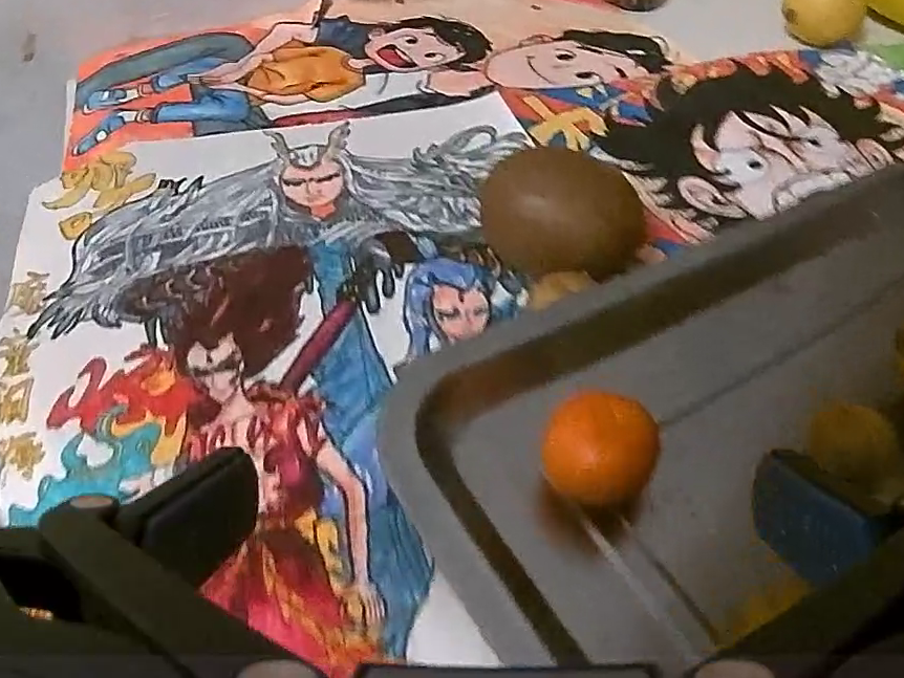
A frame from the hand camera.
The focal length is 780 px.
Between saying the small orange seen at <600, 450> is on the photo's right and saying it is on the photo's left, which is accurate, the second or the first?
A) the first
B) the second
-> A
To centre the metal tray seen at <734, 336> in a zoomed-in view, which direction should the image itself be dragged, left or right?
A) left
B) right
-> A
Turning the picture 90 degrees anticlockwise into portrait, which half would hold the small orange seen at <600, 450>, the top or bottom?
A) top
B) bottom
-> A
